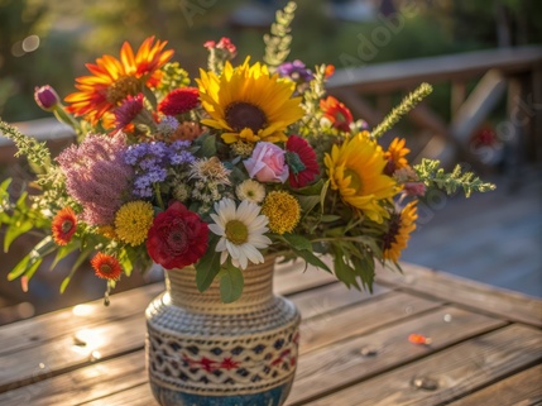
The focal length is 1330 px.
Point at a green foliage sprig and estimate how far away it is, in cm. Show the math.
Position in the image: (450, 178)
Edge pixels: (413, 167), (494, 189)
Span in pixels = sqrt((494 - 413)^2 + (189 - 167)^2) = 84 px
Physical span: about 9.7 cm
Depth = focal length * physical span / span in pixels = 1330 * 9.7 / 84 = 153.6 cm
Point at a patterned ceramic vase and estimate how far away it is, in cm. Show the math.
Position in the image: (221, 349)
Edge pixels: (150, 385), (297, 311)
Span in pixels = sqrt((297 - 150)^2 + (385 - 311)^2) = 165 px
Physical span: about 20.0 cm
Depth = focal length * physical span / span in pixels = 1330 * 20.0 / 165 = 161.2 cm
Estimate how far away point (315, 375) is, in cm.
184.3
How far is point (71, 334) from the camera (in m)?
1.999
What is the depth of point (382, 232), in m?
1.626
